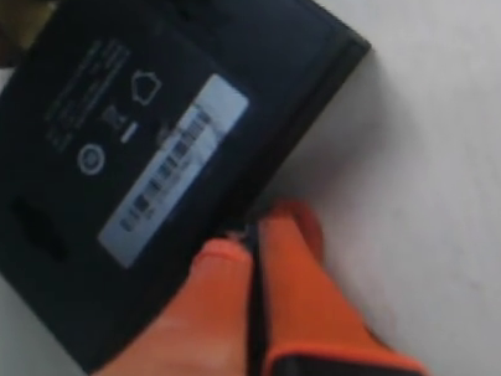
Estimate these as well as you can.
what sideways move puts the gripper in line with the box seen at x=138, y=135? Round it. 2 cm to the left
